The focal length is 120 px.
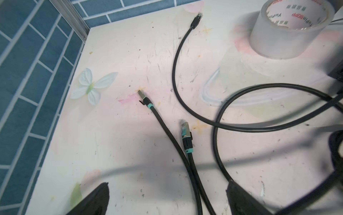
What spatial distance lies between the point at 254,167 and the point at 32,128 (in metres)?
0.447

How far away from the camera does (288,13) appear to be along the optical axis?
0.722 ft

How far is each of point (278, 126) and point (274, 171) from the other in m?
0.055

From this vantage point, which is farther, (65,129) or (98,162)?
(65,129)

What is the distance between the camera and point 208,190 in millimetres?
161

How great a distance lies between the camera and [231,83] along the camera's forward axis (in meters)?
0.216

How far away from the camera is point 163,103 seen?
8.82 inches

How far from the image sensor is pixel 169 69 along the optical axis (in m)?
0.254

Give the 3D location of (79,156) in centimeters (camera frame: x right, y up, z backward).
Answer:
(-15.7, -6.8, -21.4)

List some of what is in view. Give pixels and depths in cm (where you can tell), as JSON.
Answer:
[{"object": "tape roll", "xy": [289, 29]}, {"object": "plug", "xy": [185, 128], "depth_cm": 18.8}]

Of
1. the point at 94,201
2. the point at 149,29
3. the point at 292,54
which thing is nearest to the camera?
the point at 94,201

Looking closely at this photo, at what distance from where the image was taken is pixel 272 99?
193mm

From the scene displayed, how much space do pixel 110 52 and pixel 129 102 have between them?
0.549 ft

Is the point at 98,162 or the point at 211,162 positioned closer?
the point at 211,162

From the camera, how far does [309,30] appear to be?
0.568ft

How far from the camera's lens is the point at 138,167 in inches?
7.42

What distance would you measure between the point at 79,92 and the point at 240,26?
38.8cm

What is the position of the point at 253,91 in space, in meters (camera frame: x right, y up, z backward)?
(0.145, 0.037, -0.203)
